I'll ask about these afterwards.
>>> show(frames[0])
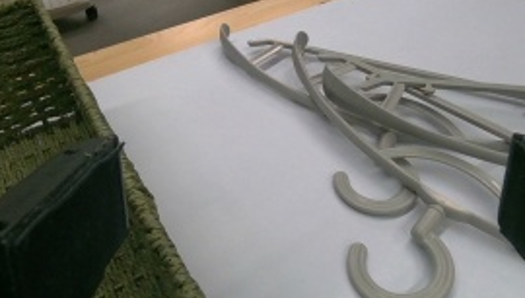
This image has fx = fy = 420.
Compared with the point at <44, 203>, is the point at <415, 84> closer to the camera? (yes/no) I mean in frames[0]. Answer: no
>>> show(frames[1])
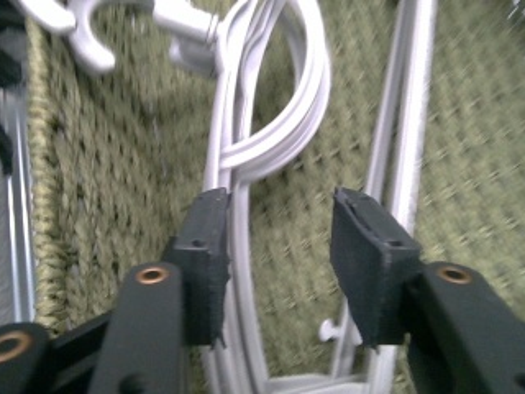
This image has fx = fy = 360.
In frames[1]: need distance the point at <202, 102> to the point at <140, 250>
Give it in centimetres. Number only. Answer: 12.5
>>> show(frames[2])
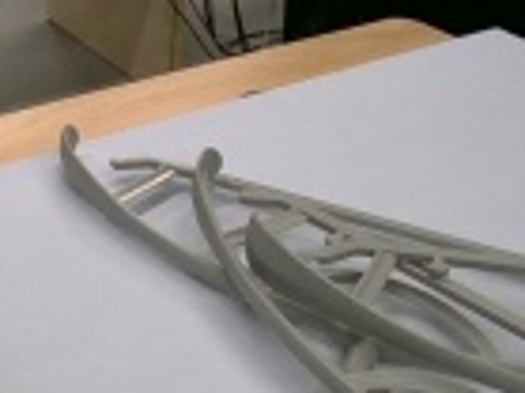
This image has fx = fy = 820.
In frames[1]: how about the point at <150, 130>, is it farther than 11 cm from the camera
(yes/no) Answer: yes
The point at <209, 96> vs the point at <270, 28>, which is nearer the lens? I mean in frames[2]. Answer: point at <209, 96>
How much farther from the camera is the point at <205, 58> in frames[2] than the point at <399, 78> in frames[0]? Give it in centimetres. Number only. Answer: 159.4
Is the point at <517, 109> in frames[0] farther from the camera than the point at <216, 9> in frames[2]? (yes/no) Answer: no
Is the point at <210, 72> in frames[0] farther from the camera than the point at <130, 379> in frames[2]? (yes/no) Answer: yes
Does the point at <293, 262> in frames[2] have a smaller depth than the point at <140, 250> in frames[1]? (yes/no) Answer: no
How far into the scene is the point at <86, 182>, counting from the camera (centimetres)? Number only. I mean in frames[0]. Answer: 7.7
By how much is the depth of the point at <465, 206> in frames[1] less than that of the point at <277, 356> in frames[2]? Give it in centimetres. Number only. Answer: 18.0
